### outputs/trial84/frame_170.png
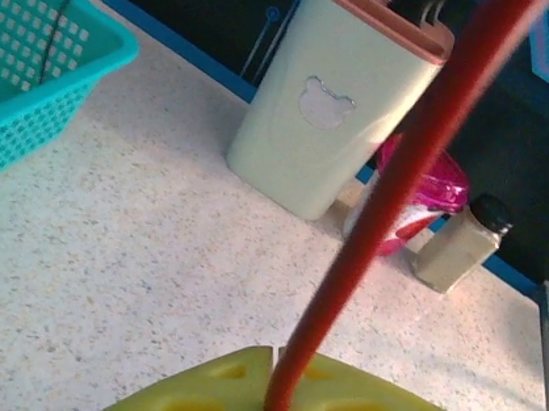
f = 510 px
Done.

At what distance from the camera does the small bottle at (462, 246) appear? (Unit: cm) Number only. 50.0
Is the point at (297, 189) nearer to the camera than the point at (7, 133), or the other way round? point at (7, 133)
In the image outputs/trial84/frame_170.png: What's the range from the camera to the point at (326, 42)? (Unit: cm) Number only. 41.5
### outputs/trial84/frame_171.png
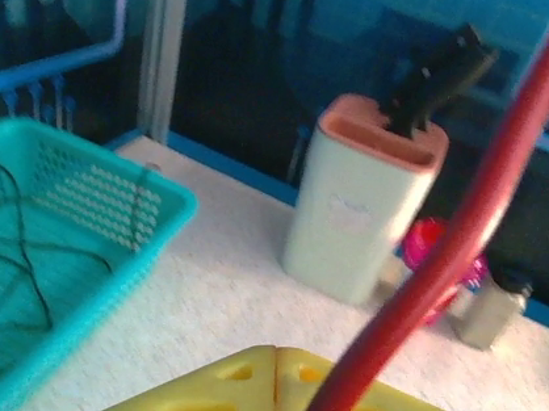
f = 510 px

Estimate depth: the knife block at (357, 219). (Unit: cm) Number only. 55.4
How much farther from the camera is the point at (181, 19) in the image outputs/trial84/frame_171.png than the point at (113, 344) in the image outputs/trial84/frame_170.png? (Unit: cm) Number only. 42.4
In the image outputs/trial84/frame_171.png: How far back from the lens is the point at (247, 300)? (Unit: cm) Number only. 59.0
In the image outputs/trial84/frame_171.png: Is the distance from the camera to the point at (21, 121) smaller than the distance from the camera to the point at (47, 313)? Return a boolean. false
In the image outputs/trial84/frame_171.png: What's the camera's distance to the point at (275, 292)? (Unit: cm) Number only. 61.0
